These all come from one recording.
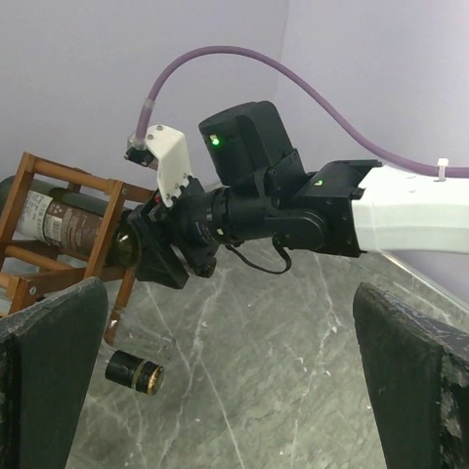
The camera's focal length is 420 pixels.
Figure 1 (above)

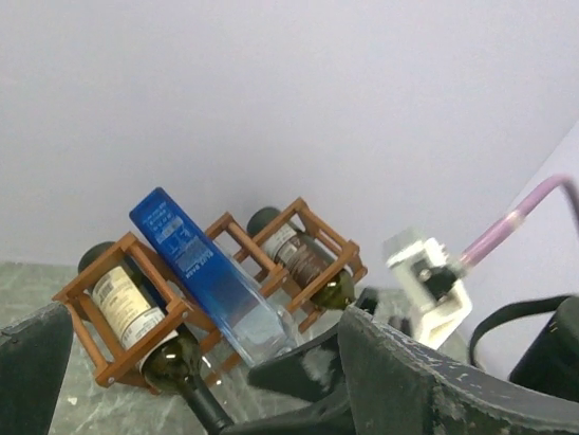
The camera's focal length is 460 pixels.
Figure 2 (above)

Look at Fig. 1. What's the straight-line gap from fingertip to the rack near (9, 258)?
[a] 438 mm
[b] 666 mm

a

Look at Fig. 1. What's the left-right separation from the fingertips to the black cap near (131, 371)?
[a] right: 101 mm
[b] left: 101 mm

b

